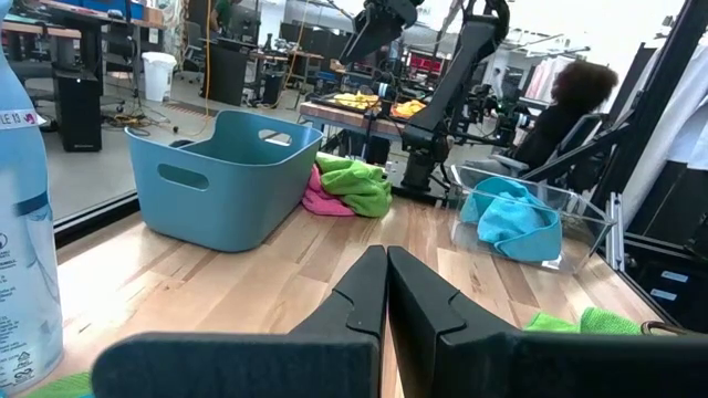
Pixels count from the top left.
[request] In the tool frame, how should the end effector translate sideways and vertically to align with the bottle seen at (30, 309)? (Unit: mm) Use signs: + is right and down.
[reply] -214, 83
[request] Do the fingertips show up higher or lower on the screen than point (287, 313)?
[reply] Higher
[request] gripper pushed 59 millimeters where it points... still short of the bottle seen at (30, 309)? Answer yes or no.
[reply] Yes
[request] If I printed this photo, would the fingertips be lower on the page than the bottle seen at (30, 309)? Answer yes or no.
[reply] No
